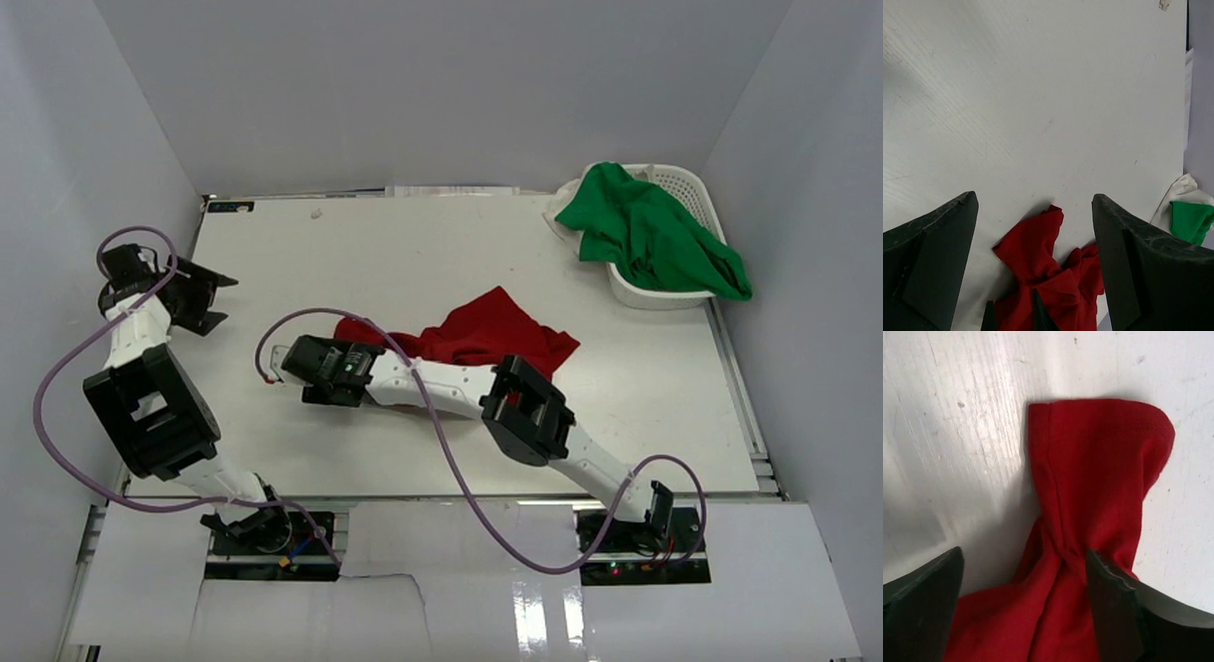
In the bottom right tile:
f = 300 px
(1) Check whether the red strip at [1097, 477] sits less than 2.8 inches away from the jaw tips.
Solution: Yes
